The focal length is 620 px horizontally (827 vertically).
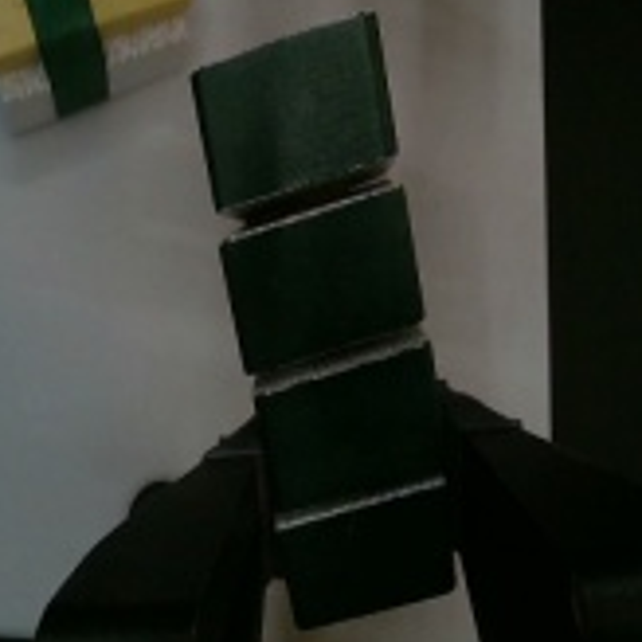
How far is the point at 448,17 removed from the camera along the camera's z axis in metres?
0.322

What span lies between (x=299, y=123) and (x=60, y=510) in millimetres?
166

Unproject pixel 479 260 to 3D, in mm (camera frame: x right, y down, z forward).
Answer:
(77, -22, 297)

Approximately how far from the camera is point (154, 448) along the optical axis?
0.776 ft

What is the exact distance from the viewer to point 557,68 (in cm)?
33.7

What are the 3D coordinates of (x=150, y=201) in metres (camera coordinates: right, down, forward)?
(-0.070, -0.037, 0.255)

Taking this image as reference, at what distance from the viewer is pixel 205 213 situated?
0.261 metres

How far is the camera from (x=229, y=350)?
0.252 metres

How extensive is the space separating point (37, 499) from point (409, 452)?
16.3cm

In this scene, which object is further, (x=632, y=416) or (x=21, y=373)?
(x=632, y=416)

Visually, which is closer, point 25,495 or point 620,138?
point 25,495

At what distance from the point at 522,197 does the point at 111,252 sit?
0.656ft

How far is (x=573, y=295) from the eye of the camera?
0.310 m

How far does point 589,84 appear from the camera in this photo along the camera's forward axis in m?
0.343

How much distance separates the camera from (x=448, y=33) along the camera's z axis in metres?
0.320

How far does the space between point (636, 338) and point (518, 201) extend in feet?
0.275
